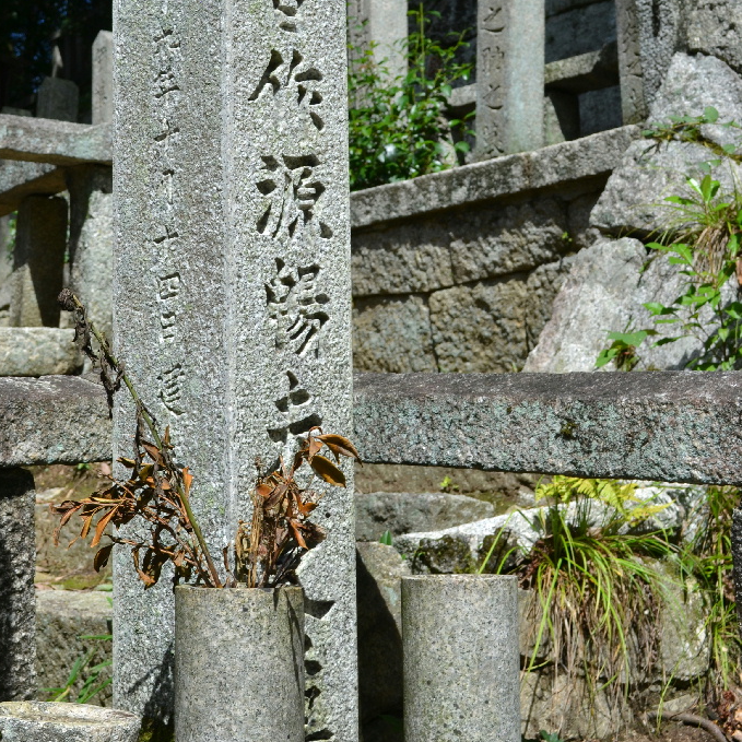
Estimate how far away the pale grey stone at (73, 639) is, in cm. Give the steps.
Edges: (73, 591), (73, 701)
Physical size ≈ 32.9 cm
Apparent size = 701 − 591 = 110 px
Focal length ≈ 1320 px
Distance = focal length × physical size ÷ apparent size = 1320 × 32.9 ÷ 110 = 394.8 cm
